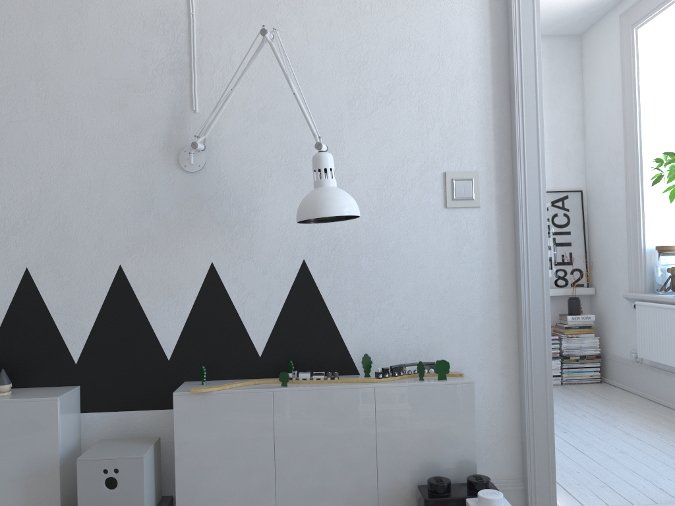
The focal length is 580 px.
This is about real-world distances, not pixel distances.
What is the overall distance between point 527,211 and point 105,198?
1.47 meters

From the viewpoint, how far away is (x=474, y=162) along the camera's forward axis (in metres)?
2.09

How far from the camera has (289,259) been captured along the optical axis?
205 centimetres

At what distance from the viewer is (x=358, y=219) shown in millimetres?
2066

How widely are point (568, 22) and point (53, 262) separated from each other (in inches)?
173

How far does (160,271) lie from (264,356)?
0.46m

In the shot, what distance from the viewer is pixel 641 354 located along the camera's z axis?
162 inches

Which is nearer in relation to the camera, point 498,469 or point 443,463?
point 443,463

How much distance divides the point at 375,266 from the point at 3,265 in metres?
1.28

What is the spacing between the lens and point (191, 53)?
6.69 ft

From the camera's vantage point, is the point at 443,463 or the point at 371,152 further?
the point at 371,152

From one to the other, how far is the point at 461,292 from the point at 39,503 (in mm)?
1540

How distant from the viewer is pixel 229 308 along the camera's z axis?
2.04 meters

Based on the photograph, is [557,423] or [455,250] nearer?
[455,250]

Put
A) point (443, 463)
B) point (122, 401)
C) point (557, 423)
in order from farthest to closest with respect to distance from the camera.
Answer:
point (557, 423) > point (122, 401) > point (443, 463)

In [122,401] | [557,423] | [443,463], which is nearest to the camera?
[443,463]

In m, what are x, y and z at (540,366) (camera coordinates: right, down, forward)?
(0.71, 0.38, 2.05)

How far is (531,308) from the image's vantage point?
2.05m

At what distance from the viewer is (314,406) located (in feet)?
6.15

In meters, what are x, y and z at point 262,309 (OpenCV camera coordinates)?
(-0.26, 0.18, 2.05)

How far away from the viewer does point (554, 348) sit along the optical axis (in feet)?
15.3

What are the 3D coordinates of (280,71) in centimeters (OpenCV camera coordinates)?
(-20, -66, 206)

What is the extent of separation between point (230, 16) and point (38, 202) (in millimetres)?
926
